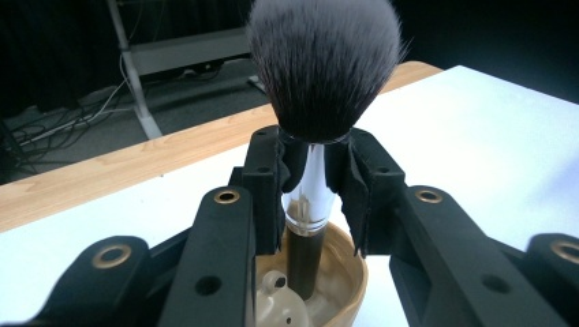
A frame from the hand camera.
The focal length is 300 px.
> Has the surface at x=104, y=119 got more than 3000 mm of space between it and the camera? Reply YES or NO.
NO
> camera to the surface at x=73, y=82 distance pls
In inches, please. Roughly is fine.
65 in
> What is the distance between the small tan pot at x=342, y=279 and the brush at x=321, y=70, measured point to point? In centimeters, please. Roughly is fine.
13 cm
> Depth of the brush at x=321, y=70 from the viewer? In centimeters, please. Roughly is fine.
8 cm
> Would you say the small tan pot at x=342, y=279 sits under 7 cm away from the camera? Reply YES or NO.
NO
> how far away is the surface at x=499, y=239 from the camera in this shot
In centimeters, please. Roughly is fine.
26 cm
